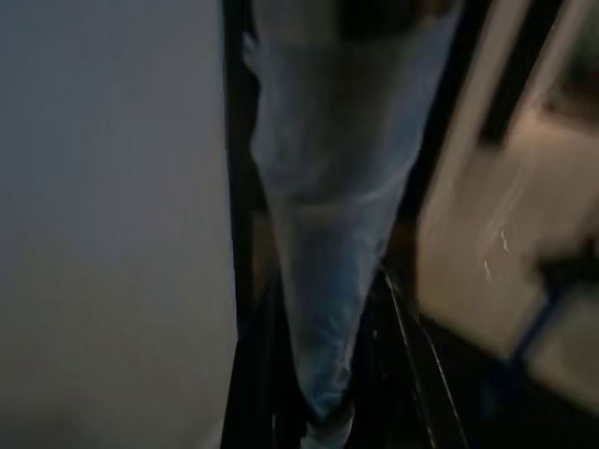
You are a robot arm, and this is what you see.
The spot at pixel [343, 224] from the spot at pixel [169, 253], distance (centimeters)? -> approx. 33.2 centimeters
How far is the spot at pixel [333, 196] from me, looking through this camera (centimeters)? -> approx. 6.0 centimeters
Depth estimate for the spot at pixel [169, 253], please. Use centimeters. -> approx. 36.5 centimeters
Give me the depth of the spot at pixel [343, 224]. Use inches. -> approx. 2.4 inches
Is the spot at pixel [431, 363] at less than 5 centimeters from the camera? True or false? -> false
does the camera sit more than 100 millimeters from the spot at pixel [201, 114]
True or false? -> true
